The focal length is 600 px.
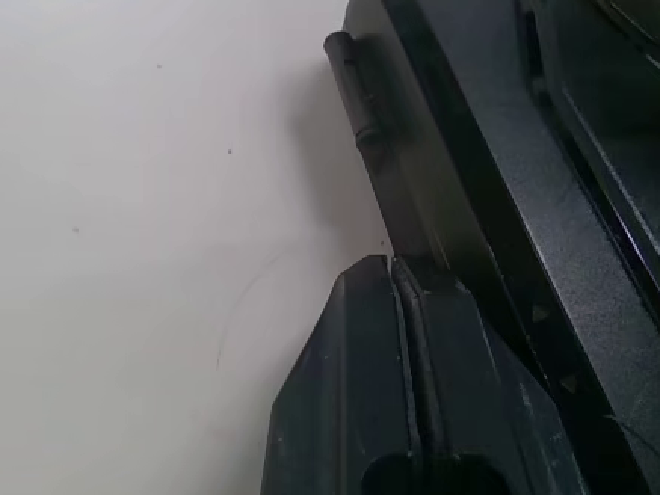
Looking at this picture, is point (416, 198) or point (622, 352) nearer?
point (622, 352)

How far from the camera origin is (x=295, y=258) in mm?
107

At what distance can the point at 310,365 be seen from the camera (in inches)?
2.79

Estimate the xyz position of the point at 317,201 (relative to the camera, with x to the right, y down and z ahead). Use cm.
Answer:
(-0.2, -0.9, 11.4)

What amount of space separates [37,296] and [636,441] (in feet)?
0.283

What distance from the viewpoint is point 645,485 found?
0.223 ft

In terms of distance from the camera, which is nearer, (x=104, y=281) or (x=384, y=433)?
(x=384, y=433)

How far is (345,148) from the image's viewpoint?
0.405 feet

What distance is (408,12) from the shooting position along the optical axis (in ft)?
0.350

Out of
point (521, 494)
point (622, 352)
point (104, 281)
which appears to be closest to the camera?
point (521, 494)

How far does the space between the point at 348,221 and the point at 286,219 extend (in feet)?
0.040

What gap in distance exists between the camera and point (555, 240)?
0.270 ft

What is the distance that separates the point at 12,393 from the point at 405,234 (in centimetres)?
6.6

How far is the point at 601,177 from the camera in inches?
3.60

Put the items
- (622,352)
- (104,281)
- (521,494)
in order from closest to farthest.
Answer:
(521,494)
(622,352)
(104,281)

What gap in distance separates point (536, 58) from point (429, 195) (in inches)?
1.32

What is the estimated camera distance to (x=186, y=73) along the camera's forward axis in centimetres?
12.2

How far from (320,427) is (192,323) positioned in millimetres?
41

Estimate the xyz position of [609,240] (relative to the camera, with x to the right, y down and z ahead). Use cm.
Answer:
(4.0, -0.1, 8.5)

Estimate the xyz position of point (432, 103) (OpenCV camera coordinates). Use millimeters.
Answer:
(17, -23, 96)

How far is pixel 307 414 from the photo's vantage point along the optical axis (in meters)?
0.064

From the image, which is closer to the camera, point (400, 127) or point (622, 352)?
point (622, 352)

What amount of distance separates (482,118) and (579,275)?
2.9 cm
